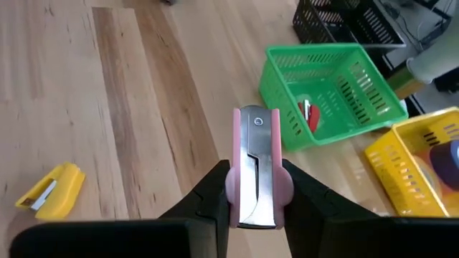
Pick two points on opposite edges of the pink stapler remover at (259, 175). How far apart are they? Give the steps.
True size ≈ 5.0 cm
Edge pixels: (259, 107), (259, 228)
Size in pixels = 228 - 107 = 121 px
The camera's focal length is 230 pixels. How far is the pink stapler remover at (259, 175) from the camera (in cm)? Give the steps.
Distance from the camera = focal length × true size / size in pixels = 230 × 5.0 / 121 = 9.5 cm
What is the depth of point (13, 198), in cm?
16.3
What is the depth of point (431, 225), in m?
0.036
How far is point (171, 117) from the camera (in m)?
0.231
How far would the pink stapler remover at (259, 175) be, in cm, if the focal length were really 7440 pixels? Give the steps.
Distance from the camera = focal length × true size / size in pixels = 7440 × 5.0 / 121 = 307.4 cm
